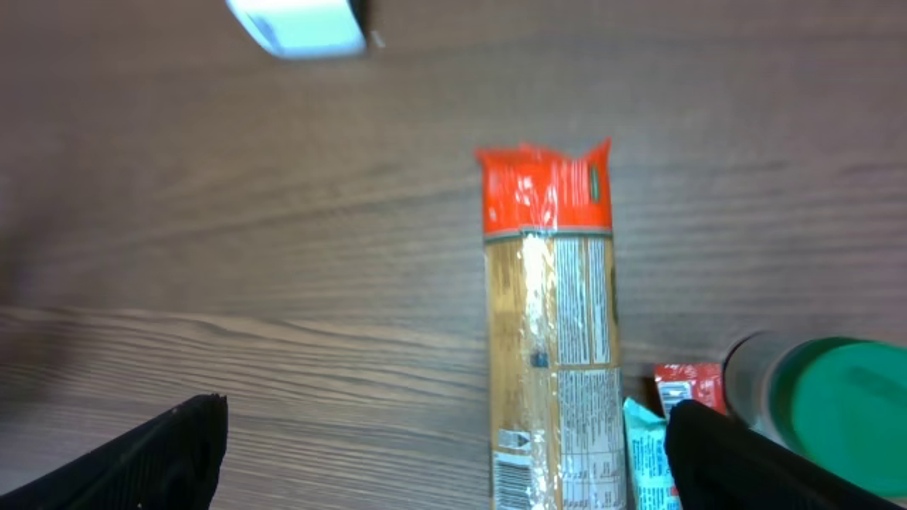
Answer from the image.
What's the straight-line gap from fingertip to the package located at <559, 472>, in meters? Round it.
0.20 m.
Determine whether the green-lidded jar is within 0.08 m of the end-effector fingertips. True or false?
False.
